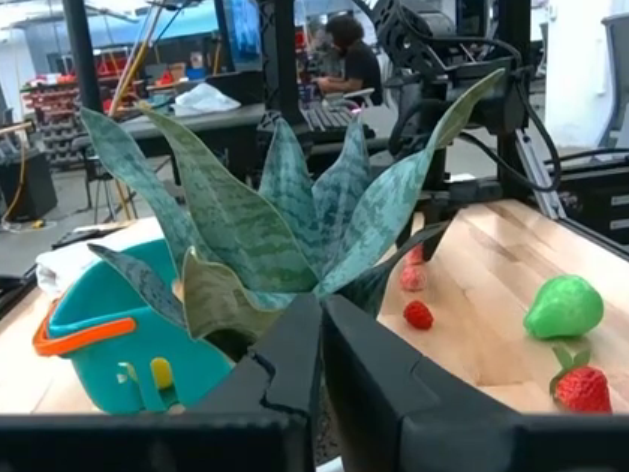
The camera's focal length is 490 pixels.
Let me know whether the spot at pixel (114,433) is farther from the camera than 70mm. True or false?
False

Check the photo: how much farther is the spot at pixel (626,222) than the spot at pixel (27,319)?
The spot at pixel (626,222) is 212mm farther back.

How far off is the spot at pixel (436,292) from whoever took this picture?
Looks like 524mm.

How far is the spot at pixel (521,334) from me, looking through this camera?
Roughly 447mm.

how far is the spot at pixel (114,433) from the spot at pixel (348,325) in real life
Around 57mm.

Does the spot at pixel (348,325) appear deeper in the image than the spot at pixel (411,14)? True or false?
False

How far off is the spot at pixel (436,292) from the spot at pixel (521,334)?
About 99mm apart.

